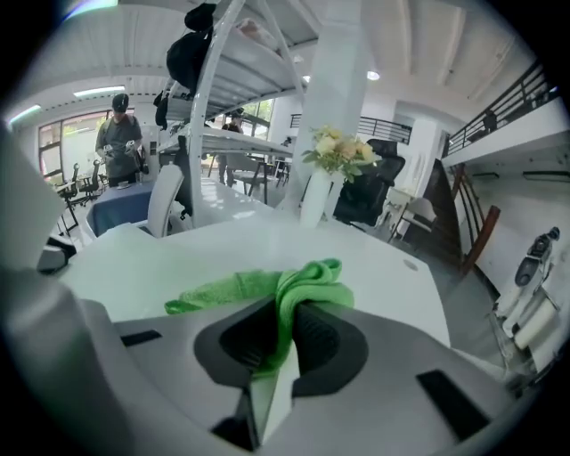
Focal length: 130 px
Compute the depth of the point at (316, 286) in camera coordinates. I'd estimate 0.095 meters.
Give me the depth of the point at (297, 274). The camera is 0.103 meters from the point at (297, 274).
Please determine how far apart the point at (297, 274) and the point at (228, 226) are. About 0.298 meters apart.
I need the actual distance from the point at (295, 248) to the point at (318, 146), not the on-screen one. Roughly 0.284 meters in a straight line.
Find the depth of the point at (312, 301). Roughly 0.091 meters from the viewpoint.
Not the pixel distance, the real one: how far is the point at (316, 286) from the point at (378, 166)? They're about 1.435 meters apart.
